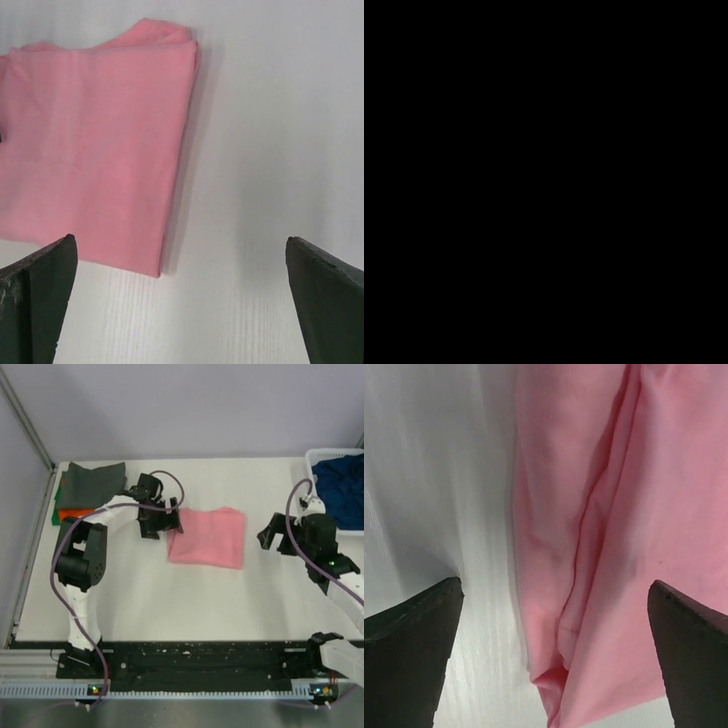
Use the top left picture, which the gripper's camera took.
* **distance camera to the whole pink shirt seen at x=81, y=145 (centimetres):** 35.1
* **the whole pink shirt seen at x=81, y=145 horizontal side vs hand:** left
